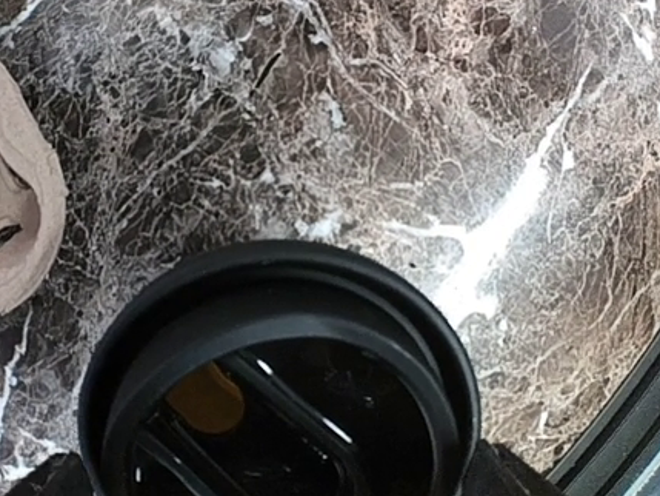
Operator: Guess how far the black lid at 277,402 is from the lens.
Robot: 3.7 inches
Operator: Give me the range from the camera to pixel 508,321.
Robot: 8.9 inches
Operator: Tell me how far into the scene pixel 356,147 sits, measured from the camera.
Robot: 8.3 inches
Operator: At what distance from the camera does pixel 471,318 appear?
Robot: 8.8 inches
